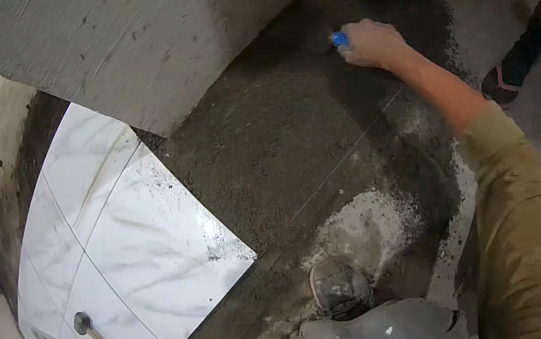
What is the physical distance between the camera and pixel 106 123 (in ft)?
1.991

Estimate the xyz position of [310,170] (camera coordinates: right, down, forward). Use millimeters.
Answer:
(82, 2, 521)

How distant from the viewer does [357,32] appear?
0.367 meters

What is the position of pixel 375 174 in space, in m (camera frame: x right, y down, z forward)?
(0.217, 0.008, 0.501)

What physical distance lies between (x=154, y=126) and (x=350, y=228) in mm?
467

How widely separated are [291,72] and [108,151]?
52.8cm

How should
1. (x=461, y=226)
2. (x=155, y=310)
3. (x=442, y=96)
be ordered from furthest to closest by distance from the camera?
(x=155, y=310)
(x=461, y=226)
(x=442, y=96)

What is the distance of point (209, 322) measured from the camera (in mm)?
533

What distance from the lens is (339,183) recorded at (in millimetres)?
510

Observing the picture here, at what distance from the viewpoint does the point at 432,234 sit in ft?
1.547

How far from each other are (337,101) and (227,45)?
276 millimetres

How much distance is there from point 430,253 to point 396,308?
40.8 centimetres

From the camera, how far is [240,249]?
1.719 ft

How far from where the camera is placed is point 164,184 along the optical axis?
56.9cm

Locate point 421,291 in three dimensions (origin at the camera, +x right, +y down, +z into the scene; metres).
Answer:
(0.339, 0.278, 0.465)

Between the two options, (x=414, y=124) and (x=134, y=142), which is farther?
(x=134, y=142)

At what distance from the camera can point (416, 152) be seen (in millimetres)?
488

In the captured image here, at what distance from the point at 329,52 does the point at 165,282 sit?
669 mm

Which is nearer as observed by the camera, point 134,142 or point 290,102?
point 290,102

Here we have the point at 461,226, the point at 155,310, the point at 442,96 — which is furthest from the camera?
the point at 155,310

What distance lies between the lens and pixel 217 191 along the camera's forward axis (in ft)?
1.809

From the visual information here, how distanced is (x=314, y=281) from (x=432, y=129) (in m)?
0.419
